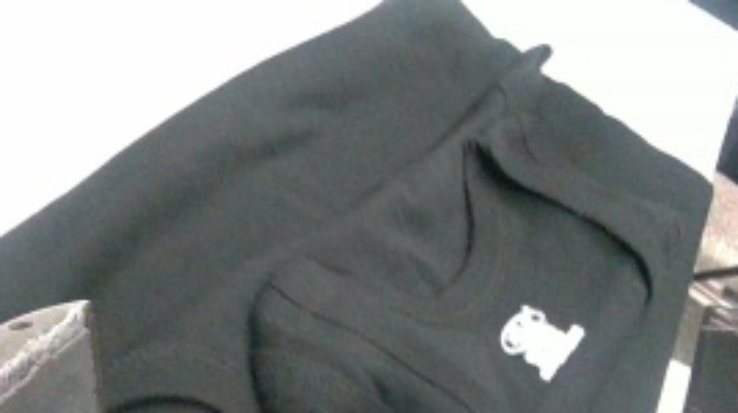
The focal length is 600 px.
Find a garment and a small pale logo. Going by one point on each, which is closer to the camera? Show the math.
Garment: at (348, 191), depth ≈ 25.0 cm
Small pale logo: at (535, 340), depth ≈ 22.1 cm
Comparison: 22.1 < 25.0
Closer: small pale logo
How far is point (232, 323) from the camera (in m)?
0.176
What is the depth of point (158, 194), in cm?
21.8
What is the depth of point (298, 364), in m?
0.167
